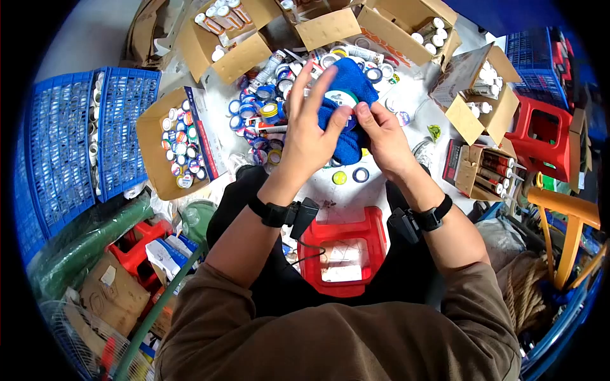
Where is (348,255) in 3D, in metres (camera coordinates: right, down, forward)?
(0.189, 0.379, 1.048)

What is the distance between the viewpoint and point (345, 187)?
885 mm

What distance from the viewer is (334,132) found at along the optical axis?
0.261 m

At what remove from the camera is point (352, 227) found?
94.2 cm

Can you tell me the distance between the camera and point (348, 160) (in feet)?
1.015

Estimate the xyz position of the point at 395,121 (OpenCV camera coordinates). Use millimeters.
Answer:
(119, -99, 262)

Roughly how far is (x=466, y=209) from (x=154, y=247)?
1.817 metres

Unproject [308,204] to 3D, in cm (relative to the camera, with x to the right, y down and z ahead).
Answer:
(-1.0, 2.7, 31.1)

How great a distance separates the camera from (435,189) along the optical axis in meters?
0.261

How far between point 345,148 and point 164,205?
114.2 centimetres

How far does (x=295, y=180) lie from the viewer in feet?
0.916

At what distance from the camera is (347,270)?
109.7 cm

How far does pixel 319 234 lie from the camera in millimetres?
803

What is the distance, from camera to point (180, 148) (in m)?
0.799

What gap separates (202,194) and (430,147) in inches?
46.79

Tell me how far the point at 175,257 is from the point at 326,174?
924 mm

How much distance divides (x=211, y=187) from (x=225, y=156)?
0.232 metres
